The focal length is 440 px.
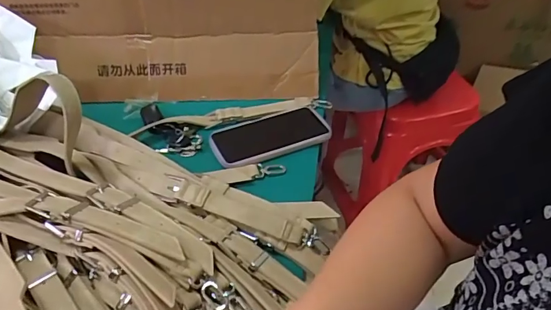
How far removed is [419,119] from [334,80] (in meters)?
0.255

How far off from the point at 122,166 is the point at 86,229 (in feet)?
0.505

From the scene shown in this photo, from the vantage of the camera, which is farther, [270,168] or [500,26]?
[500,26]

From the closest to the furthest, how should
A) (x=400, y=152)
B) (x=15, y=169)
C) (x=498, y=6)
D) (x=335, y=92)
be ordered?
(x=15, y=169) → (x=335, y=92) → (x=400, y=152) → (x=498, y=6)

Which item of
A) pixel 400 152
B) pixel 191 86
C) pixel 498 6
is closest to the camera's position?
pixel 191 86

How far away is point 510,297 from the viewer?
10.11 inches

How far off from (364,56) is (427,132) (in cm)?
29.7

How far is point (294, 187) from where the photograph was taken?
64.1 cm

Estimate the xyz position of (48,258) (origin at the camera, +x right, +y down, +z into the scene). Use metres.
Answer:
(-0.211, 0.097, 0.405)

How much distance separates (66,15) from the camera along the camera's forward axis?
2.326 feet

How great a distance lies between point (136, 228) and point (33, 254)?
102 millimetres

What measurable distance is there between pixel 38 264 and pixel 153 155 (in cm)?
19.3

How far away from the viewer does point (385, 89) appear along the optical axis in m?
1.047

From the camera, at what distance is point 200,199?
1.622 feet

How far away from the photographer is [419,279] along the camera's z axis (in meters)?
0.347

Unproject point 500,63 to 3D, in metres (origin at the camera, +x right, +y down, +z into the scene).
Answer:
(0.743, -0.302, 1.436)

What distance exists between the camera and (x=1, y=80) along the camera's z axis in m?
0.640

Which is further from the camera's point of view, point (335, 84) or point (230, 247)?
point (335, 84)

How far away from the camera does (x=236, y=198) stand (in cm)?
52.1

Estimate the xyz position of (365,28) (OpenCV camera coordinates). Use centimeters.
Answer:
(19.1, -26.8, 92.4)

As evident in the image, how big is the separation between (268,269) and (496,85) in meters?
1.300

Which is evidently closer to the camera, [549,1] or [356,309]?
[356,309]

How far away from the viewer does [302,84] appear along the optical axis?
73.2 cm
